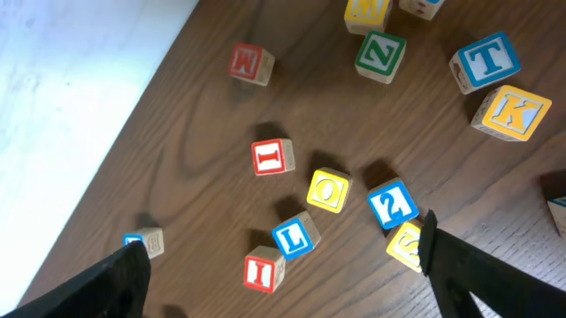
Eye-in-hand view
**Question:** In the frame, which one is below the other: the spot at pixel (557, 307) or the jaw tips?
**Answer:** the spot at pixel (557, 307)

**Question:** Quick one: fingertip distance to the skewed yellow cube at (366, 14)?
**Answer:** 210 mm

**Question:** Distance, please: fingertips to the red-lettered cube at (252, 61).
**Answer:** 207 mm

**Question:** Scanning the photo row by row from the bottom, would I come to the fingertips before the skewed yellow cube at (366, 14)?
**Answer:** yes

